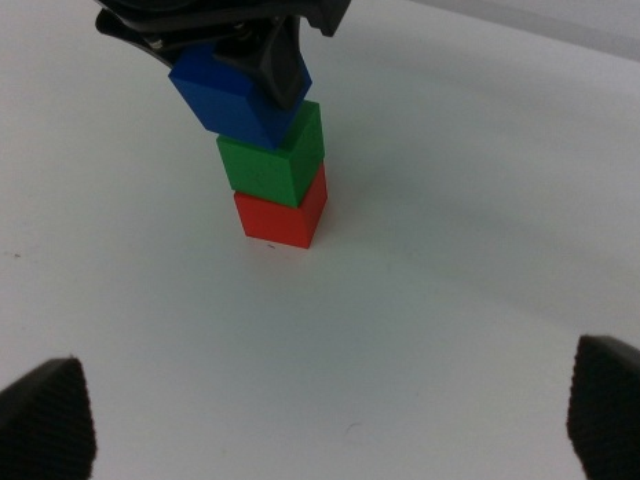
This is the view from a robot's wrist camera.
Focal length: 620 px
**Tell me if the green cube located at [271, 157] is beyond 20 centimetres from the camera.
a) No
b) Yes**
b

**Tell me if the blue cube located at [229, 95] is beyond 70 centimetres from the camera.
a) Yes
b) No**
b

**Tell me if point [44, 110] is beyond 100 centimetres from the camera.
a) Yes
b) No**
b

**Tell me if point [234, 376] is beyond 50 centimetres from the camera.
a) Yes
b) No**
b

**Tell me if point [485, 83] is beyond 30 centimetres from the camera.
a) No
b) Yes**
b

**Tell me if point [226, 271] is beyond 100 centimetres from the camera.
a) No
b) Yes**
a

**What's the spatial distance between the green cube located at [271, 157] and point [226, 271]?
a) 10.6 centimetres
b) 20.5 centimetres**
a

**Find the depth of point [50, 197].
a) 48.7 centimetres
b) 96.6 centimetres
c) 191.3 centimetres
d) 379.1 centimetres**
a

